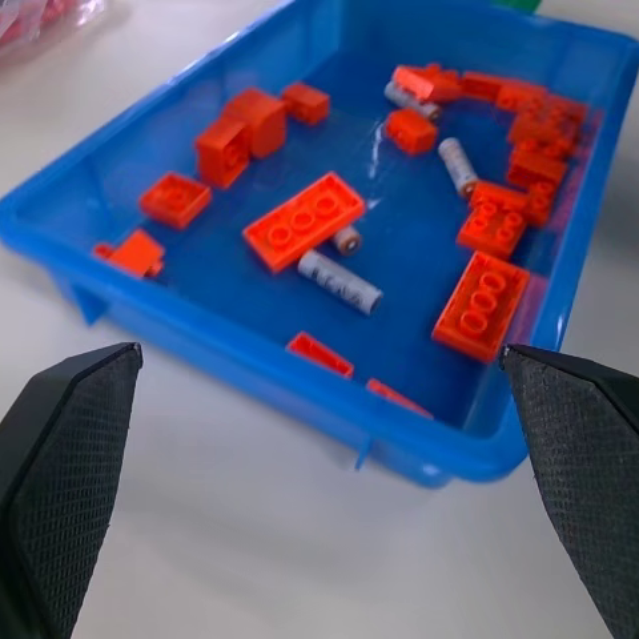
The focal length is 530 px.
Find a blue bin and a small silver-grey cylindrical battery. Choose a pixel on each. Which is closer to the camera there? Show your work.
Blue bin: pixel (184, 318), depth ≈ 18.9 cm
Small silver-grey cylindrical battery: pixel (337, 280), depth ≈ 25.8 cm
Depths: 18.9 < 25.8
Answer: blue bin
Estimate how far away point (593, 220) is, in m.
0.228
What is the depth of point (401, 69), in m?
0.353
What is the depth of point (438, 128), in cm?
35.7
